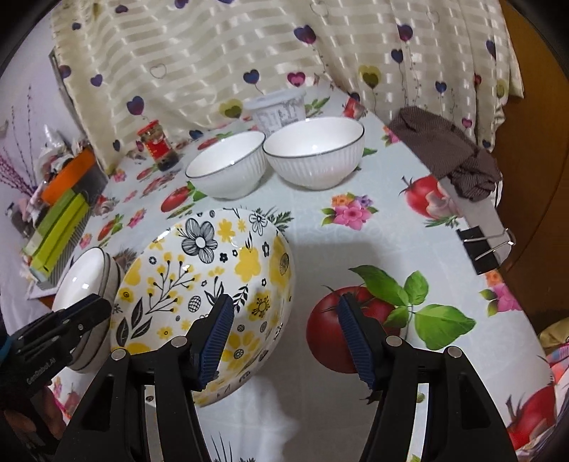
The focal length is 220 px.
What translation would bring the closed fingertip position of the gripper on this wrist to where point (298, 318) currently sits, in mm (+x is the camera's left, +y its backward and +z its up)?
(-10, -31, -23)

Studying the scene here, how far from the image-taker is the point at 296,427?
106 millimetres

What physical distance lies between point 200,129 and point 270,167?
42.9cm

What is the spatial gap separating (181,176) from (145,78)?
360 mm

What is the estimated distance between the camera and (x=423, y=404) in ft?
0.29

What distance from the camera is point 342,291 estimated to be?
0.17 meters

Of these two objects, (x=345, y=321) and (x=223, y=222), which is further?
(x=223, y=222)

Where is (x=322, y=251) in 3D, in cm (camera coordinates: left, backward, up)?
(-3.5, -19.5, -0.9)

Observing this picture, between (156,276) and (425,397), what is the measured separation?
0.26 meters

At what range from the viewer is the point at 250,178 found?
0.842ft

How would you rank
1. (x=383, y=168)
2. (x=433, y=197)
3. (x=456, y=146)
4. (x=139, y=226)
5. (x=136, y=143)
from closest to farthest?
(x=433, y=197) < (x=383, y=168) < (x=139, y=226) < (x=456, y=146) < (x=136, y=143)

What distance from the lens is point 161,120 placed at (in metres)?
0.52

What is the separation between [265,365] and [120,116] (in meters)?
0.79

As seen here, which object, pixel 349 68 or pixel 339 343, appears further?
pixel 349 68

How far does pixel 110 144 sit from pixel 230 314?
778 mm

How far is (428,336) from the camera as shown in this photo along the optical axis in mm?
119

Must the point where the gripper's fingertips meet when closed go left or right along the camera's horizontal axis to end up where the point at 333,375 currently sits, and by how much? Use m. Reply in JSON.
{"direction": "right", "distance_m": 0.032}

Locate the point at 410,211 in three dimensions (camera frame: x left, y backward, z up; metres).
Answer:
(-0.128, -0.194, 0.030)

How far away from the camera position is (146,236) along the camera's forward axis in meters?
0.31

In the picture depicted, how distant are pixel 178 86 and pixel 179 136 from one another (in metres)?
0.18

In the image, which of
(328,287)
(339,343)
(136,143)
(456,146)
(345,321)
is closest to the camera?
(345,321)

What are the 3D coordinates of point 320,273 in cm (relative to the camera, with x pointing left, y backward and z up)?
(-3.1, -18.1, -2.7)

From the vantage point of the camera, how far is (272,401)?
0.12 metres

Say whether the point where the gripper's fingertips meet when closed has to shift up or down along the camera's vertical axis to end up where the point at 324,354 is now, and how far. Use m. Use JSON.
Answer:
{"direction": "down", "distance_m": 0.042}

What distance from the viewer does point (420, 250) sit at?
0.539ft

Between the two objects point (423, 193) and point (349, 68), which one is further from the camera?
point (349, 68)

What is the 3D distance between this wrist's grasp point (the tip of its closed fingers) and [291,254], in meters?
0.03
